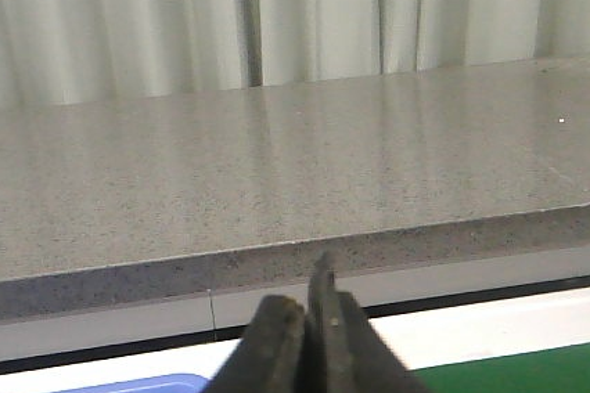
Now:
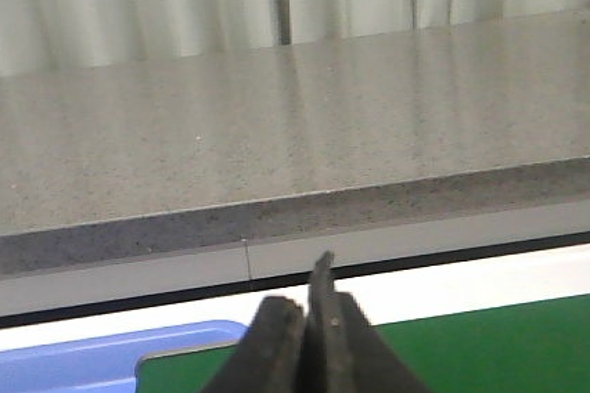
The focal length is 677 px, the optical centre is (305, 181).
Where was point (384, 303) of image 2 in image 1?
hidden
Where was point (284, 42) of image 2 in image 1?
[254, 84]
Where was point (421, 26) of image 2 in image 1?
[388, 72]
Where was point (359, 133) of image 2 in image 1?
[325, 181]
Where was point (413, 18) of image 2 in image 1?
[380, 63]
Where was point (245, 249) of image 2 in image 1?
[210, 299]
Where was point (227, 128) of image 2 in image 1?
[195, 173]
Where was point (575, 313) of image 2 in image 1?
[530, 371]
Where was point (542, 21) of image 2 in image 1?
[504, 69]
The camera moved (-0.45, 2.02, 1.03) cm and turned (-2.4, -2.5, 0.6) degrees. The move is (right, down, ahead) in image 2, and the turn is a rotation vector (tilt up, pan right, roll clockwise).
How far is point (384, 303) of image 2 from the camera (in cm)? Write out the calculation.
In image 1: hidden, so can't triangulate
Depth by eye ~ 59.6 cm
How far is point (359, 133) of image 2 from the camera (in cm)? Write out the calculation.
In image 1: (325, 181)
Lens distortion: small
Without the rotation = (325, 181) rotated by (2.4, 2.5, -0.6) degrees = (355, 152)
Shift in y = 152 - 133 = 19 px
Pixels from centre = 152 - 181 = -29 px
Depth = (focal length * move down - pixels from centre * move ahead) / shift = (677 * 2.02 - (-29) * 1.03) / 19 = (1367.54 - (-29.87)) / 19 = 1397.41 / 19 = 73.5 cm
